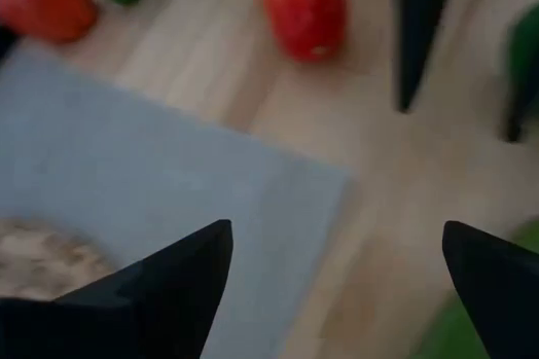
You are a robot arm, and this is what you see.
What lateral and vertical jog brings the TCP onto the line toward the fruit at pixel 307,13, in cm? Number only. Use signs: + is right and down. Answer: [-1, -8]
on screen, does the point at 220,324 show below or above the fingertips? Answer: below
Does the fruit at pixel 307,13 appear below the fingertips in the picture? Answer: no
